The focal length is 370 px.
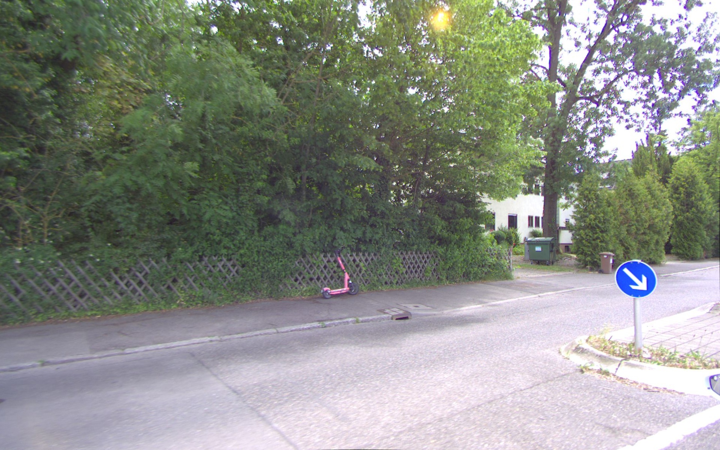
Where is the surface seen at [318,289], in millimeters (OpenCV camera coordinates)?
(-1120, 1502, 9334)

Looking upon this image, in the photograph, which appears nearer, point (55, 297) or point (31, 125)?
point (55, 297)

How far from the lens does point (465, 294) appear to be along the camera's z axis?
33.2 ft

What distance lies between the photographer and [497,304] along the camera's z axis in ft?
29.1

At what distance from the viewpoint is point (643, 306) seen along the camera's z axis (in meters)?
7.97

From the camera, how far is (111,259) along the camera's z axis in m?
6.89

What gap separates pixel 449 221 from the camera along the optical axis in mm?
12149

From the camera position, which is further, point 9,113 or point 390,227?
point 390,227

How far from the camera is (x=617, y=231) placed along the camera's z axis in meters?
18.5

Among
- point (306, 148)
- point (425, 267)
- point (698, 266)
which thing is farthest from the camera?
point (698, 266)

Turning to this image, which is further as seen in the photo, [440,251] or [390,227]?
[390,227]

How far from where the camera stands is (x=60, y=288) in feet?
21.4

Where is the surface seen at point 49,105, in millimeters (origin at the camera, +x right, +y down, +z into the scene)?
(-5940, -2229, 6999)

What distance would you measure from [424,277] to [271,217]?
5052 mm

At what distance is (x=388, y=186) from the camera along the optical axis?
35.7 feet

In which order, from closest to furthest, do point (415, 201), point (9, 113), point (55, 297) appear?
point (55, 297) → point (9, 113) → point (415, 201)

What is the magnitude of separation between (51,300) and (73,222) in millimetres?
1538

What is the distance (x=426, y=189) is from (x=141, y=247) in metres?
9.31

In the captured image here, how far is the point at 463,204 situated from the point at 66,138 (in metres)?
11.1

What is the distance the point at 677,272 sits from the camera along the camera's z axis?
16.3m

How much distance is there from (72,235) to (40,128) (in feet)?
6.95

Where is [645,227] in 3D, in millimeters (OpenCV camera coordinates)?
(16152, -27, 21093)

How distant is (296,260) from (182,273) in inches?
106
